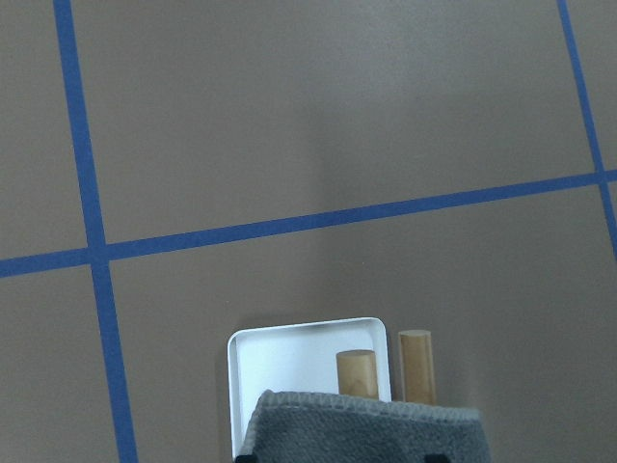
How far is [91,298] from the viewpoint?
10.47 inches

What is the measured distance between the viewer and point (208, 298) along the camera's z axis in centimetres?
28.4

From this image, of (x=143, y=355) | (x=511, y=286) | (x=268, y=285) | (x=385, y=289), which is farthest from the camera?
(x=511, y=286)

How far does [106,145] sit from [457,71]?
26.6 cm

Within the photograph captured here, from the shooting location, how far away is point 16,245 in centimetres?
25.8

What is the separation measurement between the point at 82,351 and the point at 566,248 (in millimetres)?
362

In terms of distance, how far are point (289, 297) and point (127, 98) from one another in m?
0.164

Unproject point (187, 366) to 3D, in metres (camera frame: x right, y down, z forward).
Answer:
(-0.075, 0.081, 0.276)

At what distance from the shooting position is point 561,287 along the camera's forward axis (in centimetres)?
35.9

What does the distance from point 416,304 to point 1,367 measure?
26.2cm

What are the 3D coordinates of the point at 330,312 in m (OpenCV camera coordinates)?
(0.014, 0.053, 0.305)

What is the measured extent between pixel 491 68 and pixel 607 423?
30.1 centimetres

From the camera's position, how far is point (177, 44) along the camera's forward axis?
0.974 feet

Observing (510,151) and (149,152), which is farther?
(510,151)

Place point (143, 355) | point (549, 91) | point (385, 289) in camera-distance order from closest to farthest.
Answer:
point (143, 355)
point (385, 289)
point (549, 91)

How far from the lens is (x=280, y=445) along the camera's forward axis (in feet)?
0.542

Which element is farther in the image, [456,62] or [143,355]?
[456,62]

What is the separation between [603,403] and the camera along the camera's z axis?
35.8 cm

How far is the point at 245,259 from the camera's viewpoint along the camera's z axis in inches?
11.55

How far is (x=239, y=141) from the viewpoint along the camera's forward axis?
0.988 ft

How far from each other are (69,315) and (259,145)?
0.517 ft

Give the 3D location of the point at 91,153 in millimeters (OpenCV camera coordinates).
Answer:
(-134, -49, 275)

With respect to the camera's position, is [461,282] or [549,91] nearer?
[461,282]
